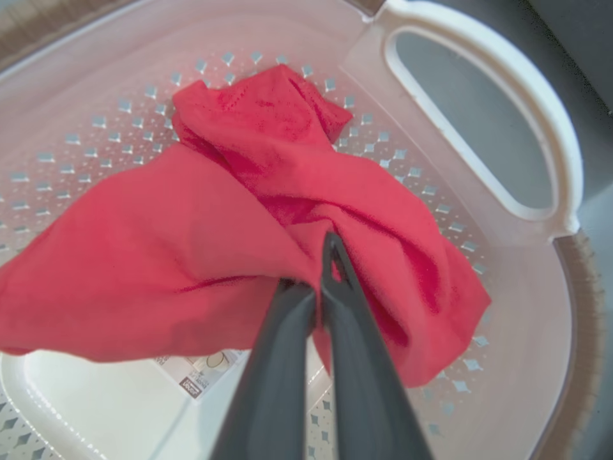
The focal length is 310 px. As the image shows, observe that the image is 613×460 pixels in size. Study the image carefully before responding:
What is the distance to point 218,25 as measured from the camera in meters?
0.123

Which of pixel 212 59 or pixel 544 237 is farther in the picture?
pixel 212 59

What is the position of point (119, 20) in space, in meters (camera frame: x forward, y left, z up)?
(0.105, 0.064, 0.071)

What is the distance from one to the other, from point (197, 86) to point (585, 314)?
7.47 inches

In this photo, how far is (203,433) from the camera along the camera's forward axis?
222 mm

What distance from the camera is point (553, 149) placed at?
91 mm

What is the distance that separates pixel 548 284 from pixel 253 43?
160 mm

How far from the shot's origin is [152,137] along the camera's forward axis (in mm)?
166

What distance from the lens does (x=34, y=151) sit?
5.01 inches

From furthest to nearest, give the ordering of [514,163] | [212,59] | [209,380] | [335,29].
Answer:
[514,163]
[209,380]
[212,59]
[335,29]

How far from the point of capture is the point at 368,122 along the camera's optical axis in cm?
14.3

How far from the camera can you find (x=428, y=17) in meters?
0.092

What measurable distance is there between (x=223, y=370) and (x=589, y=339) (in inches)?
8.31

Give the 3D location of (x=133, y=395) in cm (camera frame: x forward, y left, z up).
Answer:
(21.7, 11.6, -11.1)

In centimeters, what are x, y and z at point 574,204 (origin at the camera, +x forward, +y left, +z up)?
(10.0, -9.1, 0.9)

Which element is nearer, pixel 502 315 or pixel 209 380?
pixel 502 315

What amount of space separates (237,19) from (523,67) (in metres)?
0.104

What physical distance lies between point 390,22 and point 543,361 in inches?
5.69

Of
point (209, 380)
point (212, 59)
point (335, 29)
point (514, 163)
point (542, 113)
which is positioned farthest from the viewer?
point (514, 163)

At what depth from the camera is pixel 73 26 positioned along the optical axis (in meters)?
0.099

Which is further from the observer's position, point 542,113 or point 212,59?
point 212,59

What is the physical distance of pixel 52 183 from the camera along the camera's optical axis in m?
0.148

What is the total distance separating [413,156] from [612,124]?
35.8cm
